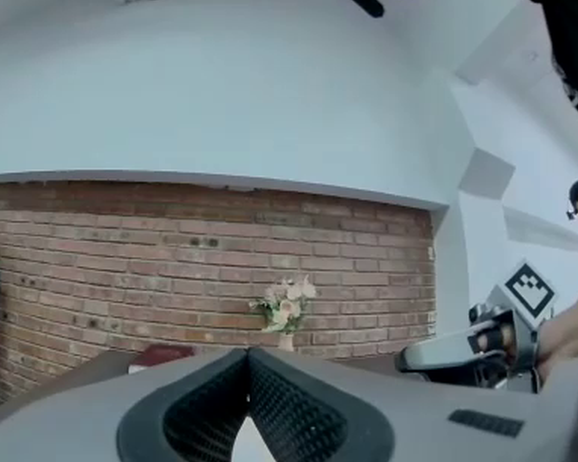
what is distance of the spot at (109, 321) to the camera
Answer: 667 millimetres
Straight-line distance, the spot at (112, 347) to the spot at (283, 112)?
Answer: 1183 millimetres
How far is the spot at (109, 321) away from the spot at (139, 78)?
Answer: 1081 millimetres
Out of the spot at (357, 56) and the spot at (112, 347), which one is the farther away?
Answer: the spot at (357, 56)
Which of the spot at (91, 197) and the spot at (233, 44) is at the greater distance from the camera?
Answer: the spot at (233, 44)
Compute the depth of the spot at (283, 112) in camera coordinates.
Answer: 918 millimetres
Please determine how far apart the spot at (357, 56) and the spot at (91, 197) are.
Answer: 1588 millimetres
